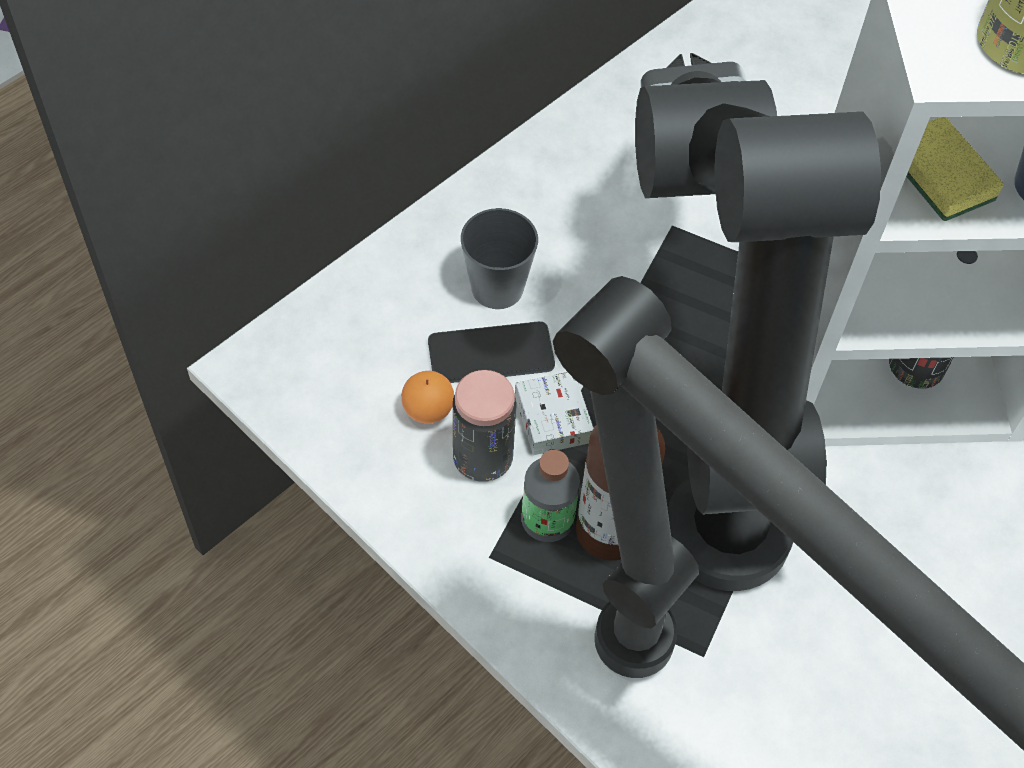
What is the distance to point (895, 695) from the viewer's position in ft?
4.87

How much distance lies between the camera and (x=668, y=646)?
146.7 cm

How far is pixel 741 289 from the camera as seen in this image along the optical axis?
127.7 centimetres

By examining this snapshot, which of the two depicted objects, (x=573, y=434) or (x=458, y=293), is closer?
(x=573, y=434)

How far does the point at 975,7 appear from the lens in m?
1.22

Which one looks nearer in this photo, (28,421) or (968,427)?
(968,427)

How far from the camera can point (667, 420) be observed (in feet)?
3.60

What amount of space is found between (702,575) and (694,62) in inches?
22.04

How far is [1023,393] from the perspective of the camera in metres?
1.60

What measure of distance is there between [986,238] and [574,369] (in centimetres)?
45.4

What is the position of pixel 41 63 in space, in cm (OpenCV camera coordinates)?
(-45.3, -30.9, 137.7)

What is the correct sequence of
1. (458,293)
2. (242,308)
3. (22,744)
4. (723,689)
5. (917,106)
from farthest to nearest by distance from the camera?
1. (22,744)
2. (242,308)
3. (458,293)
4. (723,689)
5. (917,106)

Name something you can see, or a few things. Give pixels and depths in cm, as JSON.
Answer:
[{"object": "jar", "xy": [483, 425], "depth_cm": 149.7}, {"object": "phone", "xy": [492, 350], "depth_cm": 168.7}]

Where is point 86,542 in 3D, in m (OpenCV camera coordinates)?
(-0.684, 0.255, 2.298)

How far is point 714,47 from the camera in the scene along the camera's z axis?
197.5 cm

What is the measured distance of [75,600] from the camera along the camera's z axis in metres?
2.25

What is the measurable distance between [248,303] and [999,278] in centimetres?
95.7

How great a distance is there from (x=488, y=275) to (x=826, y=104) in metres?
0.58
